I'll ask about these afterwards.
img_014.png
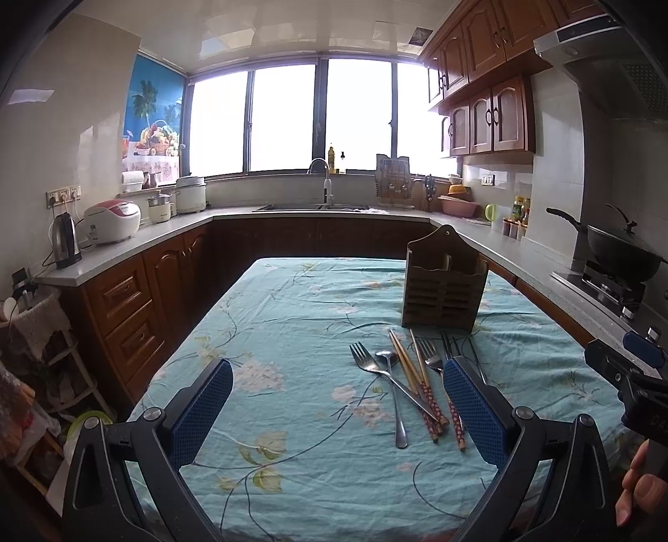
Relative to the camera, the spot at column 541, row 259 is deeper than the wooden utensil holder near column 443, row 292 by 13.7 inches.
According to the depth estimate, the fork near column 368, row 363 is 15.9 inches from the camera.
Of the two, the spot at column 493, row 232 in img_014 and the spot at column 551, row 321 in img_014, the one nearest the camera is the spot at column 551, row 321 in img_014.
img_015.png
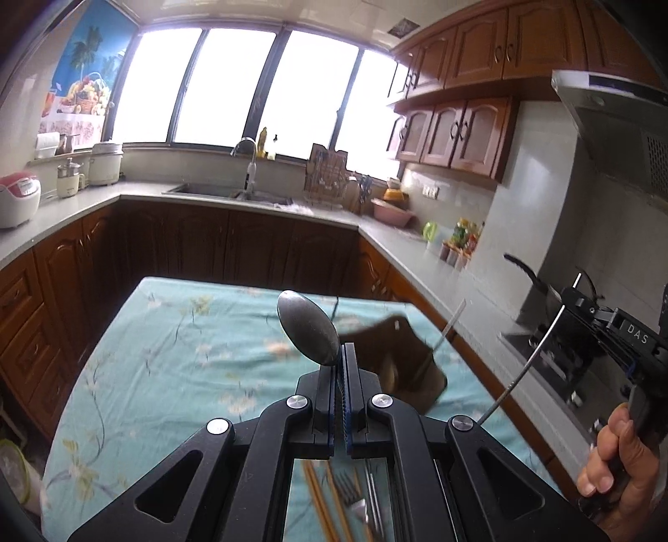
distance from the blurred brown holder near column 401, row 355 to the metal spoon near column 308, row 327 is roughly 11.5 inches
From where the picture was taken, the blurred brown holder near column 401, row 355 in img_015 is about 14.2 inches away.
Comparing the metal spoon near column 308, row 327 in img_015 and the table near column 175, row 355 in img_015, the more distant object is the table.
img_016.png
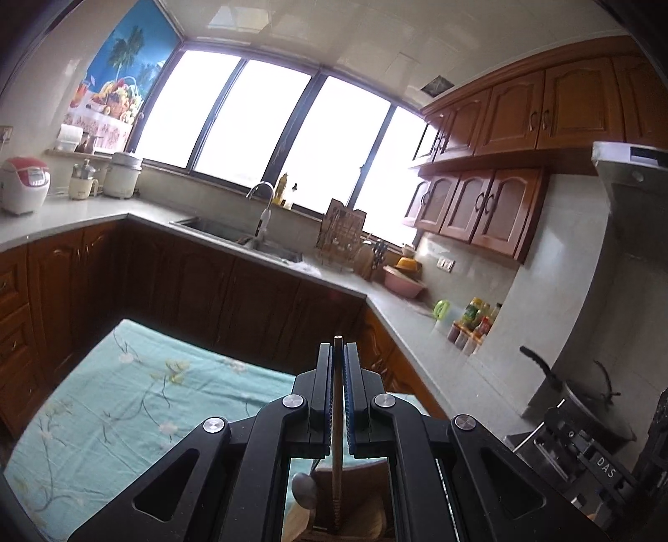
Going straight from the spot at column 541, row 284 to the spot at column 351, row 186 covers 64.3 inches.
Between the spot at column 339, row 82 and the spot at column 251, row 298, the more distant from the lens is the spot at column 339, row 82.
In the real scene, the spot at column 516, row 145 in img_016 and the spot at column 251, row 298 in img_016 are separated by 61.5 inches, point to point.
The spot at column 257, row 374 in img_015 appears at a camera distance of 16.9 inches.
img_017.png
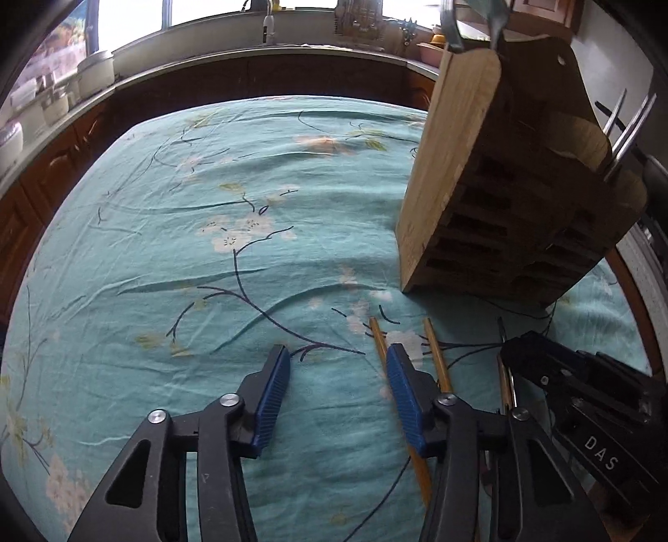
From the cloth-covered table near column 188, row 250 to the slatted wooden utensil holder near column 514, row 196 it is 8.1 inches.
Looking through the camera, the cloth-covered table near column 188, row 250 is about 6.5 inches away.
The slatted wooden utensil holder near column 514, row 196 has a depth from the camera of 3.8 inches.
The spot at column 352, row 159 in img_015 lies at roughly 80.9 inches from the camera.
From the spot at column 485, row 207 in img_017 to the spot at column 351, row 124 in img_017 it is 10.9 inches.
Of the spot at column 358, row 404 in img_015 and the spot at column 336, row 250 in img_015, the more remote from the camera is the spot at column 336, row 250 in img_015.
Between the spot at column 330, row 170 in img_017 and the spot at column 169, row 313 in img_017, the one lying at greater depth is the spot at column 330, row 170 in img_017.
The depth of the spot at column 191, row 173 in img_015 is 65.7 inches.
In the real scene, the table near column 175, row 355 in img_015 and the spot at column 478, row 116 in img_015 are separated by 61.5 inches, point to point.
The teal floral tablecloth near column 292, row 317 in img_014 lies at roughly 20.8 inches from the camera.
